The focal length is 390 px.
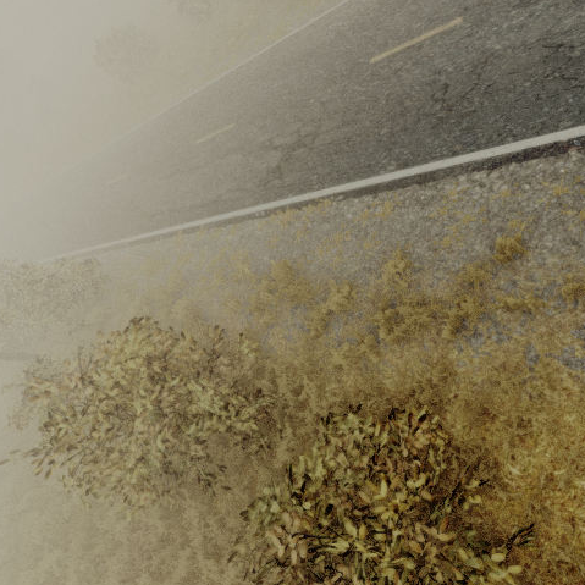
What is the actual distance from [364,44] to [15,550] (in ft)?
53.8

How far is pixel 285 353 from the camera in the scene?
8046mm

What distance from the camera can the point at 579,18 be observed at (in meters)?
6.21

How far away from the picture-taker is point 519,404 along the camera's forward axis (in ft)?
16.8

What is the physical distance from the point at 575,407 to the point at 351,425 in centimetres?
269

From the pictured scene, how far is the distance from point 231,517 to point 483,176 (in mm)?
7127

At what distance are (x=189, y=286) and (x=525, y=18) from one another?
973 cm

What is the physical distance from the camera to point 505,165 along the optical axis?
6323mm

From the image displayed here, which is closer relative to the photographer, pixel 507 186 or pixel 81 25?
pixel 507 186

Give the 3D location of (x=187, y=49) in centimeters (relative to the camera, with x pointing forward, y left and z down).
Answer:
(1931, 522, -1215)

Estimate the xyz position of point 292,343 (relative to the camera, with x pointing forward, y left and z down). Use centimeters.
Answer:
(798, -1, 103)

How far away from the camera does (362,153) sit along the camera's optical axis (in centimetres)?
845

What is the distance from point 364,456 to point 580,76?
21.6 feet

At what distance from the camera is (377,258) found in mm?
7348

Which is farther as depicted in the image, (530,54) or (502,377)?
(530,54)

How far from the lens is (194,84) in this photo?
17.8 m

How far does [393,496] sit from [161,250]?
11471 mm

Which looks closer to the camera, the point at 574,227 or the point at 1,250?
the point at 574,227

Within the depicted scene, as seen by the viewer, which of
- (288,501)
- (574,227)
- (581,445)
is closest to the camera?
(288,501)

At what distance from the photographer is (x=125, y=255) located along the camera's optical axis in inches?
591

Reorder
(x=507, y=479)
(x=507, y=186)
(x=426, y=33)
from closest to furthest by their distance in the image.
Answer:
(x=507, y=479)
(x=507, y=186)
(x=426, y=33)

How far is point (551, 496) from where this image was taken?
462 cm

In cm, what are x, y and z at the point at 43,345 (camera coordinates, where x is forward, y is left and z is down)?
(1566, 967, 202)
